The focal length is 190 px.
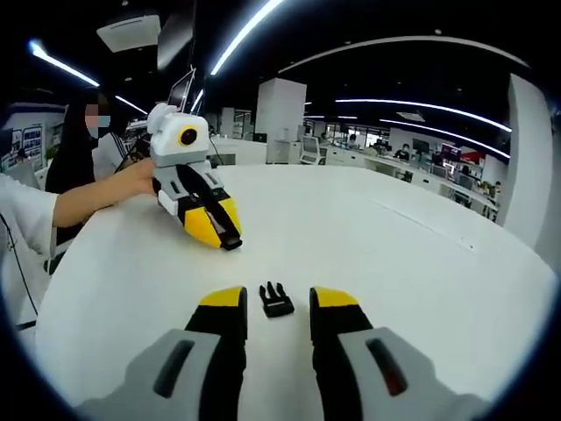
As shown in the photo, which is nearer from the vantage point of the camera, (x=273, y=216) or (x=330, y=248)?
(x=330, y=248)

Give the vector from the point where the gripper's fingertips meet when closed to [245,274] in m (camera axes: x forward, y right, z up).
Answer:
(0.029, -0.042, -0.003)

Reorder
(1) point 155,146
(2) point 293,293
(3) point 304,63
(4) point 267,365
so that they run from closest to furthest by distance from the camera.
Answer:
1. (4) point 267,365
2. (2) point 293,293
3. (1) point 155,146
4. (3) point 304,63

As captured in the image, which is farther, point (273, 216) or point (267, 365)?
point (273, 216)

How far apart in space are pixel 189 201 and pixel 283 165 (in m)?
0.577

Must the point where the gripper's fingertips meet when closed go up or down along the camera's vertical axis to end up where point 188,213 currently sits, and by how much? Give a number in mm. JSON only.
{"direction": "up", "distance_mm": 51}

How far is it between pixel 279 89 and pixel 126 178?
16.520ft

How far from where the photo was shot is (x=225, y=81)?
4485 millimetres

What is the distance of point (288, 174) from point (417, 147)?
206.85 inches

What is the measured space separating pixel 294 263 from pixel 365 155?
2901 mm

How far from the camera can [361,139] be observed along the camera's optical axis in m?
4.998

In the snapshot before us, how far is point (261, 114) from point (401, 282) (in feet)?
17.389

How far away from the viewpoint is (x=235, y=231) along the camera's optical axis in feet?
0.661

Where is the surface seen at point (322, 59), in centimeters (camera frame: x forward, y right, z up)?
(301.5, 95.1, 337.6)

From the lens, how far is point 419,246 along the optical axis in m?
0.212

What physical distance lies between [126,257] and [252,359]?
16.6 cm

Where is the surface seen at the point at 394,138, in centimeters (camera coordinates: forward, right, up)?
(460.6, 359.6, 223.5)

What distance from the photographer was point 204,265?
16.1cm

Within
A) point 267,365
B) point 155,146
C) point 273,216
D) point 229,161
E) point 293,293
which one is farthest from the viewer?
point 229,161

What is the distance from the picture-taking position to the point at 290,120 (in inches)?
178.85

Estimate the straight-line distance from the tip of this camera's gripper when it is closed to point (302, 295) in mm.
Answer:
20

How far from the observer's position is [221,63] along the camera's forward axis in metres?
3.140

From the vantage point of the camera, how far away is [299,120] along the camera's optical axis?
4646 mm

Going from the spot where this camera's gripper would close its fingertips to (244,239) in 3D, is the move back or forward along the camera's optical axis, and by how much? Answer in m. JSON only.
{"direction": "forward", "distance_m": 0.080}

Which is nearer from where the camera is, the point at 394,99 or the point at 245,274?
the point at 245,274

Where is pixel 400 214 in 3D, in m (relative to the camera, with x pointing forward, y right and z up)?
(0.327, 0.253, -0.010)

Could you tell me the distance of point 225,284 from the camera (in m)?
0.143
